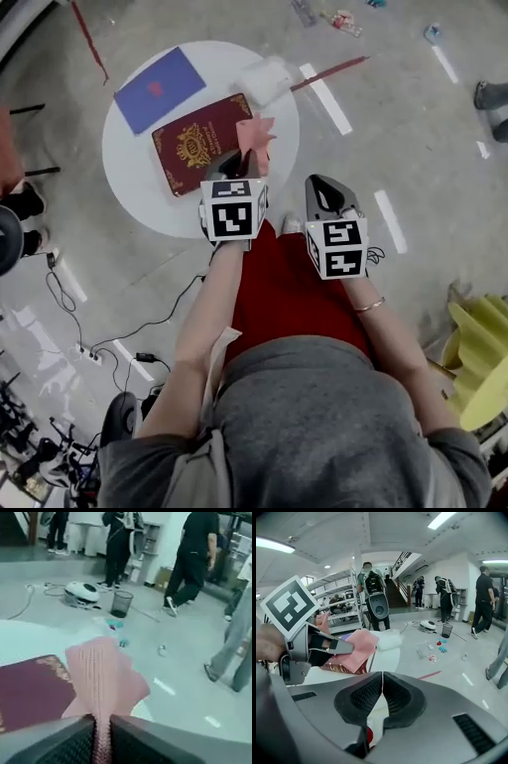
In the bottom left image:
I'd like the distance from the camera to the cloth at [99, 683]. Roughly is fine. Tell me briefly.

The estimated depth of the cloth at [99, 683] from the camera is 0.1 metres.

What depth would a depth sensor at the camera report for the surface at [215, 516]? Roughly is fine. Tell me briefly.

The surface at [215, 516] is at a depth of 1.9 metres.

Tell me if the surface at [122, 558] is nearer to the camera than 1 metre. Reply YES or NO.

NO

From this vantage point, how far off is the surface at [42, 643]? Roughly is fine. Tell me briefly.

The surface at [42, 643] has a depth from the camera of 0.3 metres.

